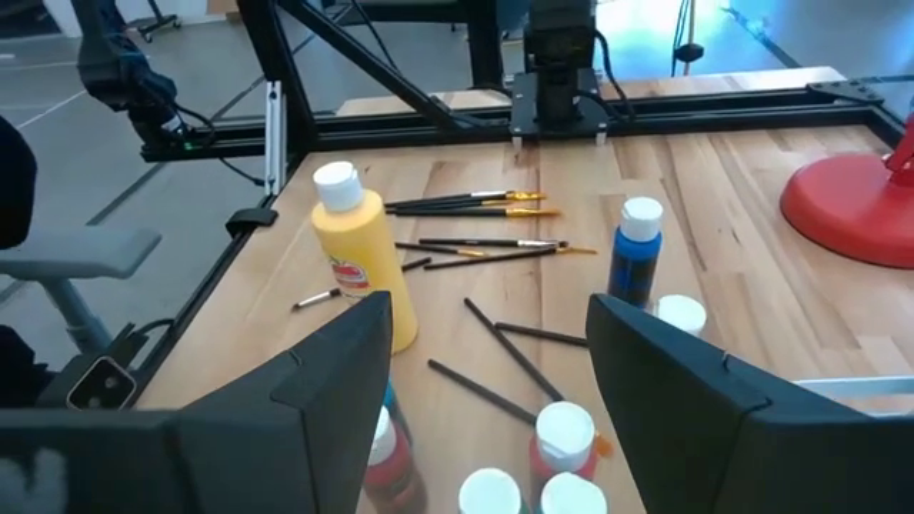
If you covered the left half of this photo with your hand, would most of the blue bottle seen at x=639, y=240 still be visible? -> yes
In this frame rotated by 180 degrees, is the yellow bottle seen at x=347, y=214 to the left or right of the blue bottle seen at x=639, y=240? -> right
